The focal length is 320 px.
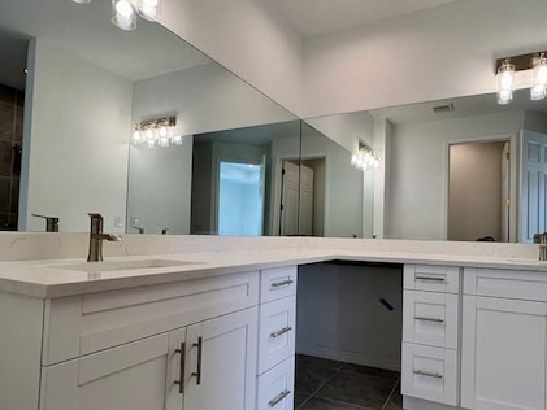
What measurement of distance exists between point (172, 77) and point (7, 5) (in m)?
0.62

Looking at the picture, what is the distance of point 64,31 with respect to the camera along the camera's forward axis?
1391 millimetres

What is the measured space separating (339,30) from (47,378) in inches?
111

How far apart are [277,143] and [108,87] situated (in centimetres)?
123

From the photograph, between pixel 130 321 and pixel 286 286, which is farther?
pixel 286 286

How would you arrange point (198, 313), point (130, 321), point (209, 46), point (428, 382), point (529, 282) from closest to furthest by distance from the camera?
1. point (130, 321)
2. point (198, 313)
3. point (529, 282)
4. point (428, 382)
5. point (209, 46)

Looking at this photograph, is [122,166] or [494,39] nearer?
[122,166]

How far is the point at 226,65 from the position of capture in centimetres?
210

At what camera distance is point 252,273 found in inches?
51.7

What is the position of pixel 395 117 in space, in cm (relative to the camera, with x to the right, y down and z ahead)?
(94, -66, 234)

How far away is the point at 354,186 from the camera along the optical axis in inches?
100

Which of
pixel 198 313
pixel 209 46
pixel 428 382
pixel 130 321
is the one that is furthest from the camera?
pixel 209 46

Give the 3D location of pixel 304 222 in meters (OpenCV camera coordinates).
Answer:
(0.28, 0.15, 2.63)

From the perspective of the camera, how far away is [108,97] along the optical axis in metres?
1.52

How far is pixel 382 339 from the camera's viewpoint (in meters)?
2.26

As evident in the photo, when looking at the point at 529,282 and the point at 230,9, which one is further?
the point at 230,9

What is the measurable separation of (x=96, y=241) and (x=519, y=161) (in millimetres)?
2316

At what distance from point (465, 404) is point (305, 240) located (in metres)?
1.55

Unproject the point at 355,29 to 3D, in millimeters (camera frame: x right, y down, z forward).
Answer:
(681, -1399, 2588)

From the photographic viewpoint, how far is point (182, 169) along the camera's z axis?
183 centimetres

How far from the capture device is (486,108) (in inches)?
78.3

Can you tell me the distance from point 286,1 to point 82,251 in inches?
84.7

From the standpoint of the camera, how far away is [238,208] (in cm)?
218
